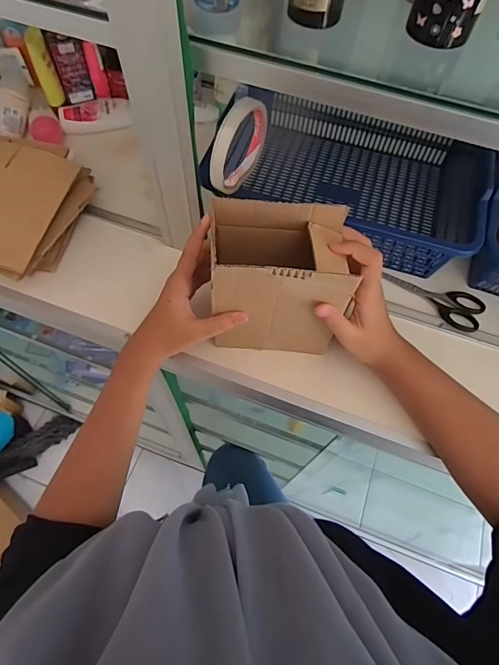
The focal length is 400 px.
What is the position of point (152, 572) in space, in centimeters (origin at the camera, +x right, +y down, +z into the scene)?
(-6.3, 15.5, 25.8)

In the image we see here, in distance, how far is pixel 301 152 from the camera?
62.9 cm

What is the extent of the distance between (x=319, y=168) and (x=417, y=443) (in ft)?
1.382

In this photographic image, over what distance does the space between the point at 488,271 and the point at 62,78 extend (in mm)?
661

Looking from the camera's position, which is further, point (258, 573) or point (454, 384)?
point (454, 384)

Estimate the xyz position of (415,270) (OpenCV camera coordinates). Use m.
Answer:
(0.219, -0.082, 0.528)

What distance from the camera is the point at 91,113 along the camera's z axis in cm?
62.2

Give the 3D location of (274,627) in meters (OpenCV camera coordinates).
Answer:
(0.013, 0.158, 0.214)

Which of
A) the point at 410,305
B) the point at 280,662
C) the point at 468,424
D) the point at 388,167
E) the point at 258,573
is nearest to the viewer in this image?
the point at 280,662

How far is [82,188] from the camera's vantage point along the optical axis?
0.515m

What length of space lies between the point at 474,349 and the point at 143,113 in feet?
1.496

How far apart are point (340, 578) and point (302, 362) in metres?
0.259

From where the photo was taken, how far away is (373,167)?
2.024 feet

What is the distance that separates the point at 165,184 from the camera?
44.2 cm

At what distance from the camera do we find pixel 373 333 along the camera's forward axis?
1.350 ft

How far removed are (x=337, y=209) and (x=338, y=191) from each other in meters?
0.241

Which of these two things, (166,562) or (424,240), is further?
(424,240)

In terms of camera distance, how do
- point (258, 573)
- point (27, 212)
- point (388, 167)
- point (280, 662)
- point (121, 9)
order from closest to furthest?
point (280, 662), point (258, 573), point (121, 9), point (27, 212), point (388, 167)

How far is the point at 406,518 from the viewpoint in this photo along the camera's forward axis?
4.457 feet

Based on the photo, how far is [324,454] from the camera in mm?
1401

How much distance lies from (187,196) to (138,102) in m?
0.102

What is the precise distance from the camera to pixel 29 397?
137.2cm

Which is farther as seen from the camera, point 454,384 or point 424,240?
point 424,240
